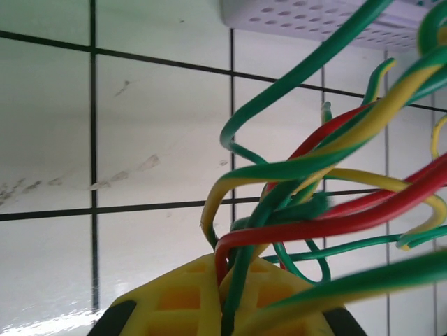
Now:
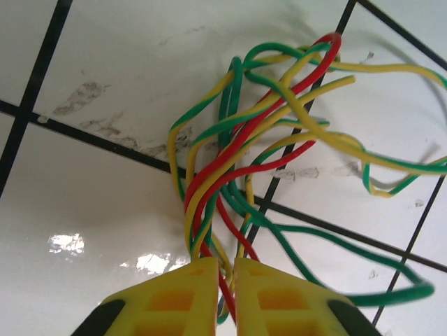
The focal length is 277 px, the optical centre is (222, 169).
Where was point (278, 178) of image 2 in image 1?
[95, 190]
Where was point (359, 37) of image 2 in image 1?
[111, 74]
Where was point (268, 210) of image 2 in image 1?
[99, 214]
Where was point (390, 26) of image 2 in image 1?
[132, 58]
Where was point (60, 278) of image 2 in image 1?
out of view
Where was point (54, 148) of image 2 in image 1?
out of view
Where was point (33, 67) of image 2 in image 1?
out of view
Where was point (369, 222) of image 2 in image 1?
[188, 190]
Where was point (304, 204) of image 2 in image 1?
[126, 199]
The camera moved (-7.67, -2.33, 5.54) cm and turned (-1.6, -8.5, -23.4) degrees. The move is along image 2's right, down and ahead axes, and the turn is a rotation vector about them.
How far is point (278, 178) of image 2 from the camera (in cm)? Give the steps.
Same point in image 1: (95, 190)
Lens distortion: small
Without the rotation = (95, 190) rotated by (1.6, 8.5, 23.4) degrees = (144, 140)
Parallax in x = 144 - 278 = -134 px
Pixels from centre = 144 - 222 = -78 px
Depth = (focal length · move right - pixels from centre · move ahead) / parallax = (277 · (-7.67) - (-78) · 5.54) / (-134) = (-2124.59 - (-432.12)) / (-134) = -1692.47 / (-134) = 12.6 cm
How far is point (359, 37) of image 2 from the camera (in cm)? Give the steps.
Same point in image 1: (111, 74)
Lens distortion: small
Without the rotation = (111, 74) rotated by (1.6, 8.5, 23.4) degrees = (201, 42)
Parallax in x = 201 - 359 = -158 px
Pixels from centre = 201 - 222 = -21 px
Depth = (focal length · move right - pixels from centre · move ahead) / parallax = (277 · (-7.67) - (-21) · 5.54) / (-158) = (-2124.59 - (-116.34)) / (-158) = -2008.25 / (-158) = 12.7 cm
